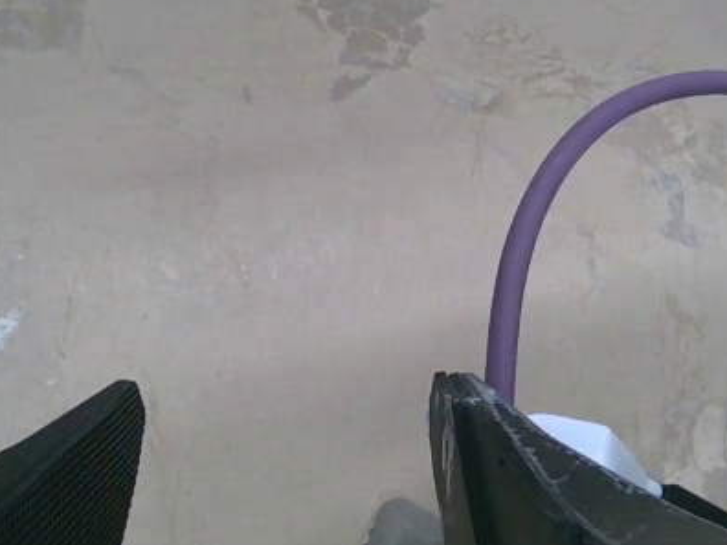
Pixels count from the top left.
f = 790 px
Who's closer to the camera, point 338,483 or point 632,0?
Point 338,483
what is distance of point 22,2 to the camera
~42.9 cm
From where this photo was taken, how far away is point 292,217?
~43.7 cm
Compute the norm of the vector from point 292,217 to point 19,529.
~35.9 cm
